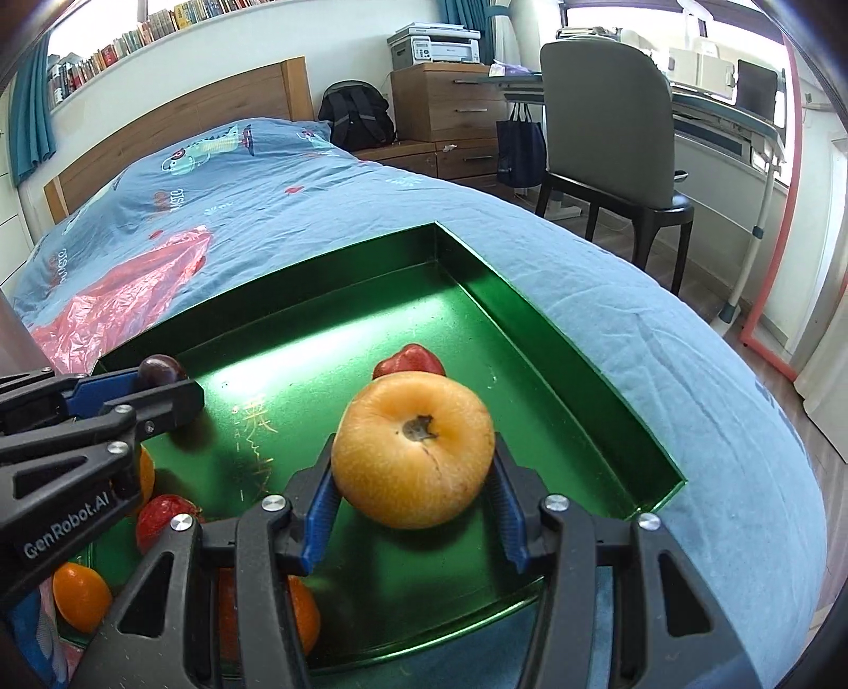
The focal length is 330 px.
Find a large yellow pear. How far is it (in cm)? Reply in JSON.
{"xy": [414, 451], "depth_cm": 8.6}
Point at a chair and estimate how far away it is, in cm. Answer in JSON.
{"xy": [604, 133], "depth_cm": 58.4}
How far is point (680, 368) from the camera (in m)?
0.135
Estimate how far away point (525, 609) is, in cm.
8.4
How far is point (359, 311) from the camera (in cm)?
20.9
